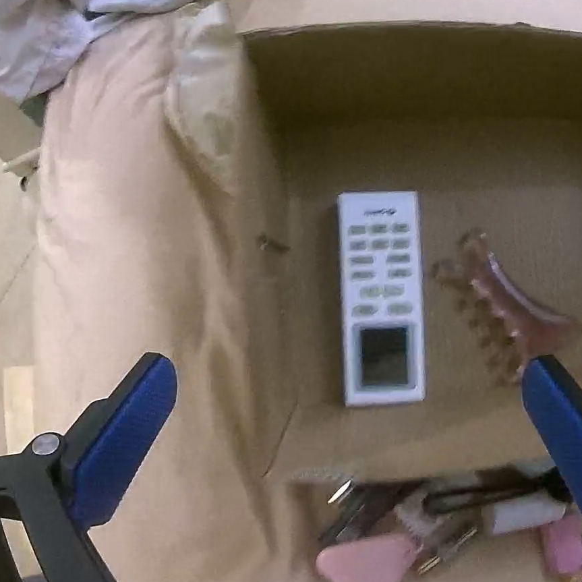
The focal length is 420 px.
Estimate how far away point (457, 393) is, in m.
0.231
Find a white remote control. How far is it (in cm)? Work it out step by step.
Location: (383, 298)
Endpoints: (341, 299), (424, 296)
Span in pixels = √((424 − 341)² + (299 − 296)²) = 83 px
Real span ≈ 4.6 cm
Depth = focal length × real span / span in pixels = 420 × 4.6 / 83 = 23.3 cm
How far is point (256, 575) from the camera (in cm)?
18.2
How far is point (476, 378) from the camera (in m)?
0.234
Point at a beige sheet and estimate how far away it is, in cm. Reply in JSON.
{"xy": [118, 194], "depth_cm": 29.4}
